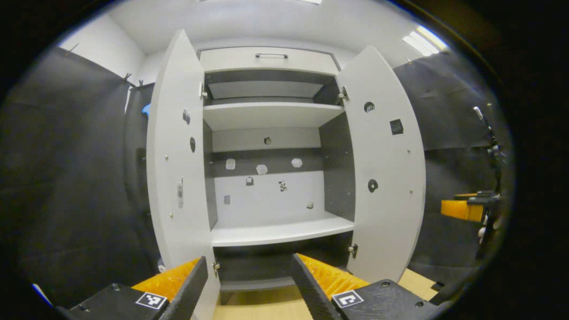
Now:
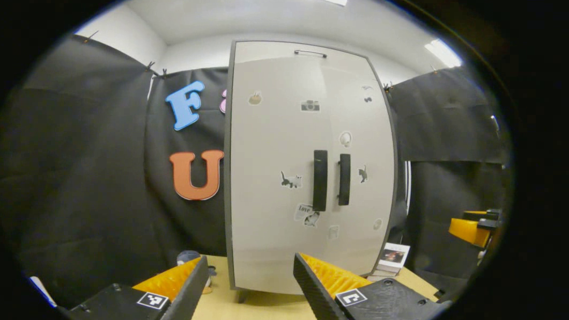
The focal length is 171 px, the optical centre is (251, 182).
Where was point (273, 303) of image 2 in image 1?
[256, 303]
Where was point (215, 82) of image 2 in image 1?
hidden
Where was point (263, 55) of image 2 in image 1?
[224, 63]
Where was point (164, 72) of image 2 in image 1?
[141, 83]
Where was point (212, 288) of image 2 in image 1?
hidden
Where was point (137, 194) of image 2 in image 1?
[118, 204]
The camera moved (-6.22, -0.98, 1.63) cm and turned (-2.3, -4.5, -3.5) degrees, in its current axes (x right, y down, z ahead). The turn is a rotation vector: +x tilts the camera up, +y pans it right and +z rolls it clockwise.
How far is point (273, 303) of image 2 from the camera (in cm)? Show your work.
Match in image 1: (256, 303)
Lens distortion: too large to triangulate
Estimated depth ≈ 48.9 cm
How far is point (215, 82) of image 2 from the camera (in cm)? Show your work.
Match in image 1: hidden, so can't triangulate
Estimated depth ≈ 88.5 cm
